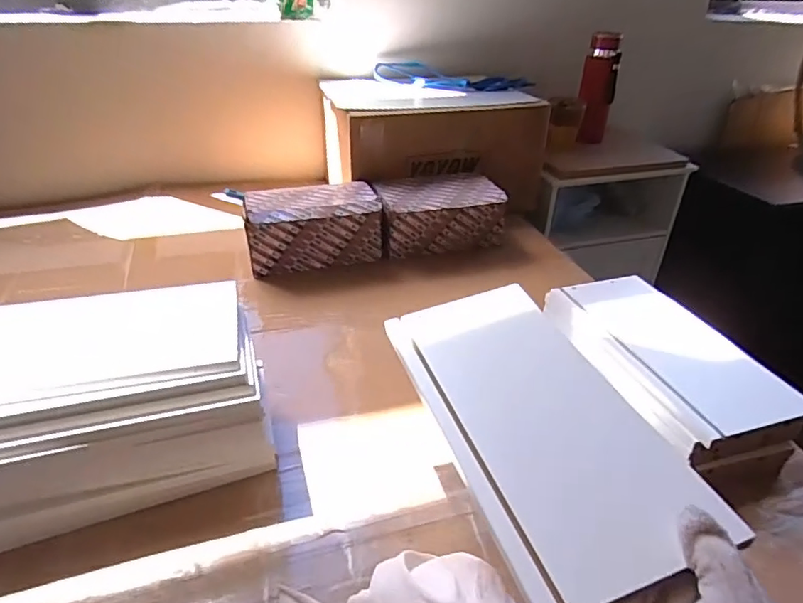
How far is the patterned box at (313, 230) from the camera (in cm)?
99.4
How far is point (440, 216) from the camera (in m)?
1.01
